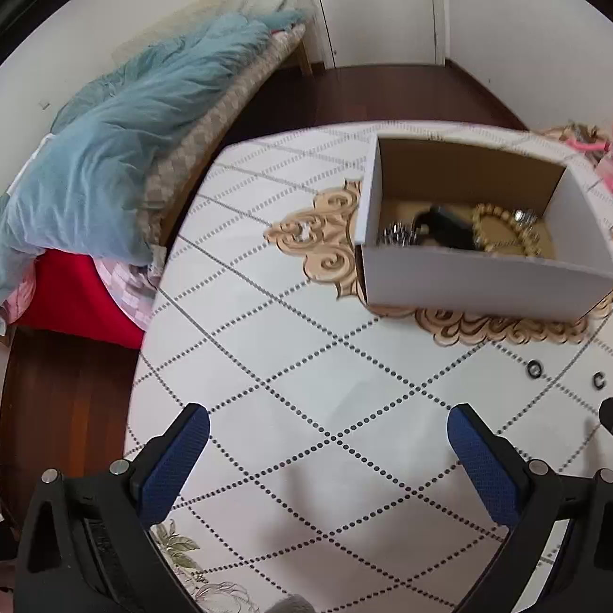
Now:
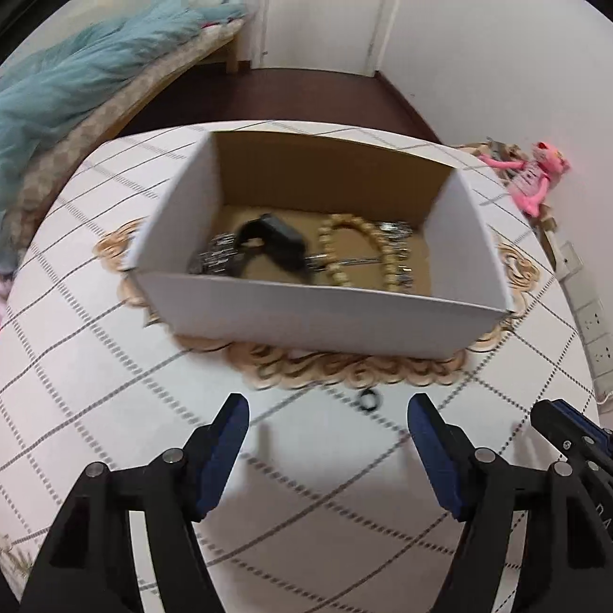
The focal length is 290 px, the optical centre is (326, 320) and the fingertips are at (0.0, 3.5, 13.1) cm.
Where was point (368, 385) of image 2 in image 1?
[524, 341]
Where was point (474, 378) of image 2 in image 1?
[594, 339]
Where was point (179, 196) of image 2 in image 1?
[372, 191]
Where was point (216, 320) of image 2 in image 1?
[416, 290]
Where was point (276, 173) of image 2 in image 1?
[434, 171]
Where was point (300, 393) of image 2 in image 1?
[477, 347]
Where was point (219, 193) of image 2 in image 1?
[381, 189]
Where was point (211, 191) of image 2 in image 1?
[380, 187]
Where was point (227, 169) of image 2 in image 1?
[387, 170]
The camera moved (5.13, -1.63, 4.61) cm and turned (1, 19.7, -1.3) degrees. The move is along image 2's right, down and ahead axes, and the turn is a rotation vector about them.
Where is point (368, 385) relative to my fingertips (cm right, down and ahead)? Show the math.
Same point in image 1: (524, 341)
Lens distortion: too large to triangulate
Estimated depth ≈ 16.7 cm
Right of the camera = (x - centre x) × depth / focal length = (368 - 326) × 16.7 / 290 = 2.4 cm
Down from the camera = (y - centre y) × depth / focal length = (385 - 320) × 16.7 / 290 = 3.7 cm
From the fingertips = (right, down, depth) - fingertips = (2.4, 3.7, 16.7) - (0.0, 3.5, 13.1) = (2.4, 0.2, 3.6) cm
Would the fingertips close on that exact spot? no
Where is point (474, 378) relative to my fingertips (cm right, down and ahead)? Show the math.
Same point in image 1: (594, 339)
Lens distortion: large, but it has little effect on this depth
With the camera's turn undone = (594, 339) rotated by (-1, -19.7, 1.3) degrees = (449, 344)
Shift in y = 344 - 378 = -34 px
Pixels from centre = 344 - 320 = 24 px
Depth = (focal length × move down - pixels from centre × move ahead) / shift = (290 × (-1.63) - 24 × 4.61) / (-34) = (-472.7 - 110.64) / (-34) = -583.34 / (-34) = 17.2 cm
Right of the camera ≈ 9.8 cm
Down from the camera ≈ 3.8 cm
From the fingertips = (right, down, depth) - fingertips = (9.8, 3.8, 17.2) - (0.0, 3.5, 13.1) = (9.8, 0.3, 4.1) cm
Would the fingertips close on that exact spot? no
